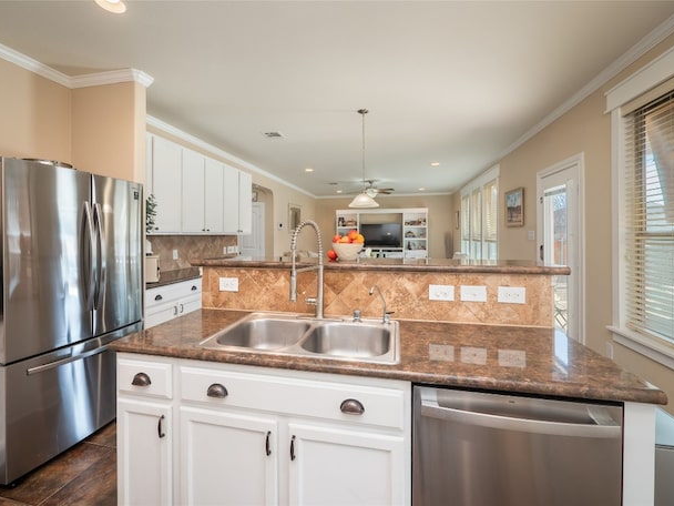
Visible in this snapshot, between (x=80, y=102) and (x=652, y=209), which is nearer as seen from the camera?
(x=652, y=209)

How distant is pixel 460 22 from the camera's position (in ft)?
6.45

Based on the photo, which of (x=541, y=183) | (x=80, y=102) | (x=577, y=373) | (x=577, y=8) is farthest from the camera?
(x=541, y=183)

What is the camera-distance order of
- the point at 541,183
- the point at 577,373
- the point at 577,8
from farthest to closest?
the point at 541,183, the point at 577,8, the point at 577,373

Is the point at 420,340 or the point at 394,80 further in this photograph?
the point at 394,80

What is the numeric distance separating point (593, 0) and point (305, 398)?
242cm

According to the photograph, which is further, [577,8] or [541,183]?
[541,183]

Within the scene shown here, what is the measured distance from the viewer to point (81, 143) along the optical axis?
8.71 ft

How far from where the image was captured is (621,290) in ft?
8.19

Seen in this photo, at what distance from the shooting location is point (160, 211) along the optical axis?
316cm

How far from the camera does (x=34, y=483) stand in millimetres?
1790

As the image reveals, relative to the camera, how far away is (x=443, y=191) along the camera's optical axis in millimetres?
8687

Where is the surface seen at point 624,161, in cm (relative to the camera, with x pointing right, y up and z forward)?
(205, 65, 245)

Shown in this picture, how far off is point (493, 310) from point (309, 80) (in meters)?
2.14

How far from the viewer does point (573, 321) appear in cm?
316

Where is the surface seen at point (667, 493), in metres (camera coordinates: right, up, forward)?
(1.16, -0.84, 1.21)

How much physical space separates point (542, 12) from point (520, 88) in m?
1.05

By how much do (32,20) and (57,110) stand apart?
82 centimetres

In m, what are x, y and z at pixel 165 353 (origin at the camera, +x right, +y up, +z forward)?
(-0.65, -0.38, 1.28)

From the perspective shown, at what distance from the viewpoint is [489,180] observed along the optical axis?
5665 millimetres

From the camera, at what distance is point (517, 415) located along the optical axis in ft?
3.39

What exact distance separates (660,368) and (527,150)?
9.32 feet

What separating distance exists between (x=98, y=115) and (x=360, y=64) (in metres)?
2.05
